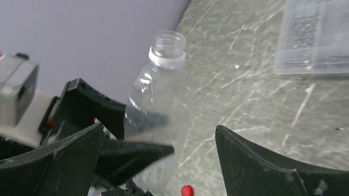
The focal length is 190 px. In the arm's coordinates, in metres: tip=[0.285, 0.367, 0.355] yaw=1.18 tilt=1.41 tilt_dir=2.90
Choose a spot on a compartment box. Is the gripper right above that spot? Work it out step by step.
Compartment box: pixel (314, 39)
Where the gripper would land: (278, 174)
Offset right in the image ≈ 0.136 m
Offset up in the image ≈ 0.240 m
Image right, in the arm's axes = (cos(yaw), sin(yaw)) = (cos(1.18), sin(1.18)) = (0.381, 0.925)
Image up, in the arm's axes = (-sin(yaw), cos(yaw)) = (-0.925, 0.381)
Move = offset right × image right + offset up × image up = 0.136 × (0.381, 0.925) + 0.240 × (-0.925, 0.381) = (-0.170, 0.217) m
Goal = tip + move = (0.285, 0.367) + (-0.170, 0.217) = (0.115, 0.584) m
Distance to move = √((-0.170)² + 0.217²) = 0.276 m
Lined up (within 0.02 m)? 0.276 ≥ 0.02, so no
